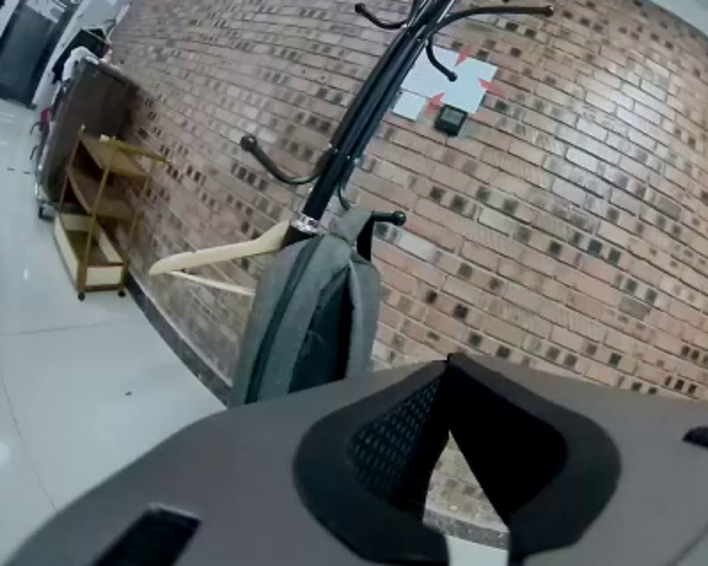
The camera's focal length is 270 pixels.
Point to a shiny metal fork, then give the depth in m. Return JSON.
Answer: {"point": null, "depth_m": null}
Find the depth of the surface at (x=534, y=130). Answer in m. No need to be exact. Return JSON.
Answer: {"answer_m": 0.60}
